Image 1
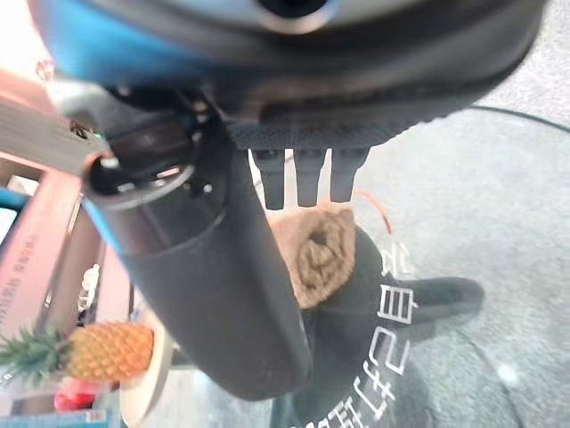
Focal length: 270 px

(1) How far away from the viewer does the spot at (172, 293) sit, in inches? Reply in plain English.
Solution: The distance between the lens and the spot at (172, 293) is 2.3 in.
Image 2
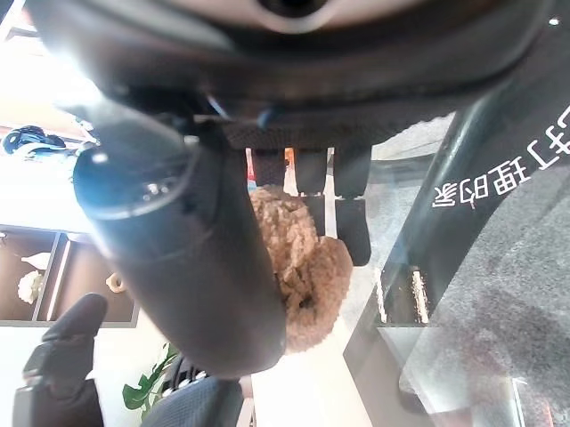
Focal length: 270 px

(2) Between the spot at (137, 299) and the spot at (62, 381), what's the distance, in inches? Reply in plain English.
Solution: The spot at (137, 299) and the spot at (62, 381) sit about 6.5 in from each other.
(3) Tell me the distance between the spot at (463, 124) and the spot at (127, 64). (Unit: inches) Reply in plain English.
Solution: A straight line from the spot at (463, 124) to the spot at (127, 64) would be 12.5 in long.
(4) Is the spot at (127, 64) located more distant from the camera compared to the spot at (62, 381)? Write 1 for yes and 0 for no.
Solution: 0
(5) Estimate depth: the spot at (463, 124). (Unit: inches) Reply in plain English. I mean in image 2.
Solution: The camera is separated from the spot at (463, 124) by 10.7 in.
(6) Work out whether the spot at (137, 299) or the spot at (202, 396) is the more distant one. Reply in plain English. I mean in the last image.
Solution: Between the spot at (137, 299) and the spot at (202, 396), the more distant from the lens is the spot at (202, 396).
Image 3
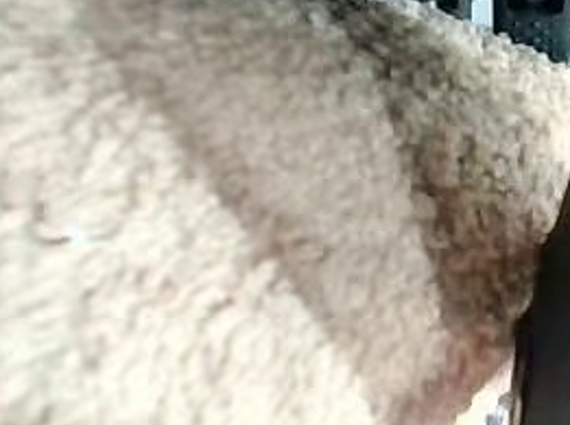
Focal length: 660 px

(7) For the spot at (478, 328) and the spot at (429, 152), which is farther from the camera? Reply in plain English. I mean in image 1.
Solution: Depth comparison of the spot at (478, 328) and the spot at (429, 152): the farther is the spot at (429, 152).
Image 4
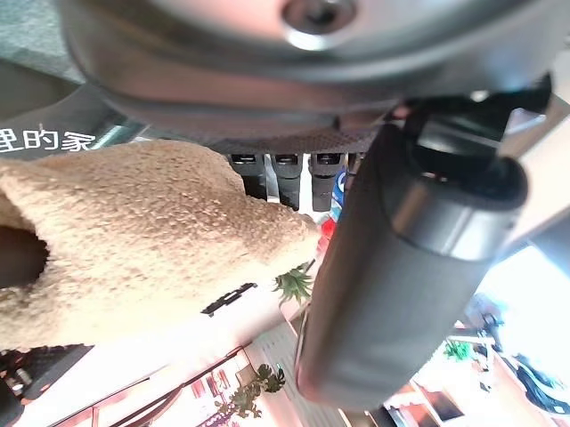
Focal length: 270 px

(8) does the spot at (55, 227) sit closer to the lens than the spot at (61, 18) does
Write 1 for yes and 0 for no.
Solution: 0
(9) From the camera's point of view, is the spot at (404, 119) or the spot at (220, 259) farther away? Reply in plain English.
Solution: Of the spot at (220, 259) and the spot at (404, 119), the one farther from the camera is the spot at (220, 259).
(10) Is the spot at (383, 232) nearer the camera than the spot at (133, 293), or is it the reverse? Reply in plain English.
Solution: When the spot at (383, 232) and the spot at (133, 293) are compared by distance to the camera, the closer is the spot at (383, 232).
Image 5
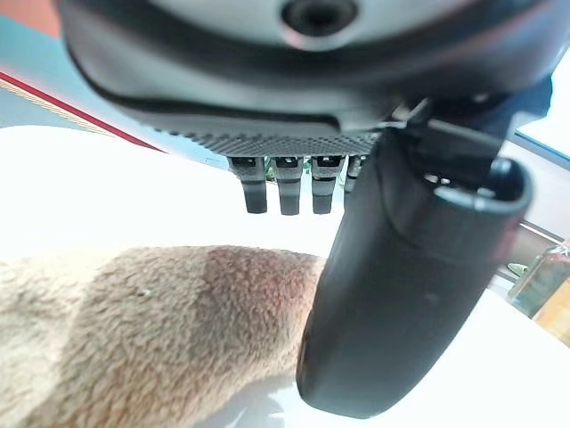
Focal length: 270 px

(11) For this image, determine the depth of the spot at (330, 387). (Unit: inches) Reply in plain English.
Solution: The spot at (330, 387) has a depth from the camera of 3.3 in.
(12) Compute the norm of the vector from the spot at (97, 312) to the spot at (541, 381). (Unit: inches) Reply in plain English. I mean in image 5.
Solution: The distance separating the spot at (97, 312) and the spot at (541, 381) is roughly 10.4 in.
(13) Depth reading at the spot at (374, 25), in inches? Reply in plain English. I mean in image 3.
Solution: As far as I can tell, the spot at (374, 25) is 3.3 in from the camera.
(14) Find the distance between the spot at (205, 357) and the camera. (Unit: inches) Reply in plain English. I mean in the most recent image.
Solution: The range from the camera to the spot at (205, 357) is 3.9 in.
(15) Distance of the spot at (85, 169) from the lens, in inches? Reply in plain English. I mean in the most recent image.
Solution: The camera is separated from the spot at (85, 169) by 6.5 in.
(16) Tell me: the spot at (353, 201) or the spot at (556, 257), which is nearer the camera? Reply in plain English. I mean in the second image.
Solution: Of the spot at (353, 201) and the spot at (556, 257), the shallower in depth is the spot at (353, 201).
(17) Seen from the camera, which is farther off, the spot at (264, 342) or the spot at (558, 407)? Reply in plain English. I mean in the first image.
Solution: Looking at the spot at (264, 342) and the spot at (558, 407), the one further back is the spot at (558, 407).
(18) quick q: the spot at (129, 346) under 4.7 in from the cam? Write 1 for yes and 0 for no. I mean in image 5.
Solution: 1
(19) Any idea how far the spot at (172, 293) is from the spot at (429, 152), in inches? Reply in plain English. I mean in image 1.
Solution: Straight-line distance, the spot at (172, 293) to the spot at (429, 152): 24.4 in.
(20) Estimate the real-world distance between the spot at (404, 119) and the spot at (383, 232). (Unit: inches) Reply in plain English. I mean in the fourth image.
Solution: Between the spot at (404, 119) and the spot at (383, 232), the distance is 1.0 in.
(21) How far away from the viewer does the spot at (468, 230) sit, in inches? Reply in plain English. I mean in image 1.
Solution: Seen from the camera, the spot at (468, 230) lies at a depth of 18.3 in.
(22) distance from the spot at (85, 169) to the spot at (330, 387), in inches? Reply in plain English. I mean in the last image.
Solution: The estimated distance from the spot at (330, 387) to the spot at (85, 169) is 7.2 in.
